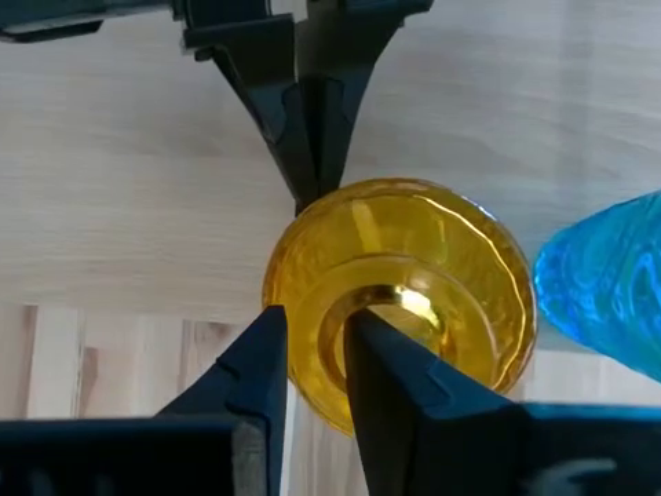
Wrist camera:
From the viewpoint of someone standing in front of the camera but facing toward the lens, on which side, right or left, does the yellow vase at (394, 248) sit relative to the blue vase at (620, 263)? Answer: Right.
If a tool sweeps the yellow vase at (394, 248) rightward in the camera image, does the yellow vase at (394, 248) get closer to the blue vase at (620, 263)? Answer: Yes.
